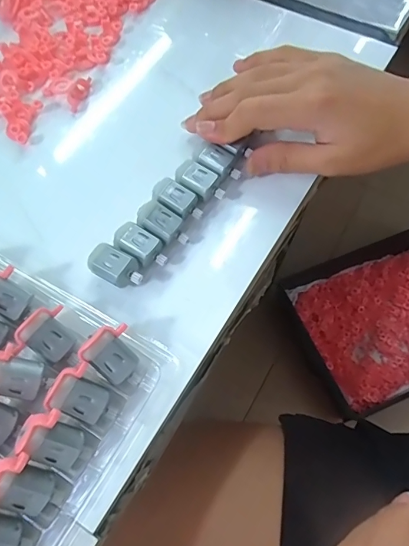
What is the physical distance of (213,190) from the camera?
27.6cm

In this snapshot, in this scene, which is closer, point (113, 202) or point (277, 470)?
point (113, 202)

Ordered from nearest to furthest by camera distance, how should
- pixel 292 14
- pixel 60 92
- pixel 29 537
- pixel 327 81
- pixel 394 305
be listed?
1. pixel 29 537
2. pixel 327 81
3. pixel 60 92
4. pixel 292 14
5. pixel 394 305

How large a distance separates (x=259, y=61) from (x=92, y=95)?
13.0cm

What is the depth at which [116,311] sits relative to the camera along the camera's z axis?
250mm

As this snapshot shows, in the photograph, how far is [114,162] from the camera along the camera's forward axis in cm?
29.9

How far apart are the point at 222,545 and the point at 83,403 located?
19.6 centimetres

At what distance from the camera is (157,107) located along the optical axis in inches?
12.73

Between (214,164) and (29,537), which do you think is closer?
(29,537)

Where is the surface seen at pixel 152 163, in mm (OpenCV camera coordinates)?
(-36, -75, 294)

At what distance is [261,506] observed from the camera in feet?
1.091

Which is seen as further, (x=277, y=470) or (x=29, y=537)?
(x=277, y=470)

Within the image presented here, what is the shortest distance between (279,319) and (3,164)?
0.762 meters

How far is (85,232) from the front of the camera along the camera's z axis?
0.273 m

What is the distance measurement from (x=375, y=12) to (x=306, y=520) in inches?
17.75

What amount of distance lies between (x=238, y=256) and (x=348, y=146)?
92 millimetres

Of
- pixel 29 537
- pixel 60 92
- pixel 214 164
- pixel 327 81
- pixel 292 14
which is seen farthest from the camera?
pixel 292 14

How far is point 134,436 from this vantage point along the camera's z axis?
221mm

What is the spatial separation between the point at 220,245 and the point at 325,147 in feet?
0.291

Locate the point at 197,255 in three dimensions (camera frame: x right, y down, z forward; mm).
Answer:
(-4, -11, 268)

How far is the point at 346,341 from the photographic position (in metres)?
1.033

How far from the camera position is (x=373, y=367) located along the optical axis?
100.9 centimetres

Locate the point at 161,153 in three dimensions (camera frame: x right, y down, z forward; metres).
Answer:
(-0.030, -0.083, 0.300)
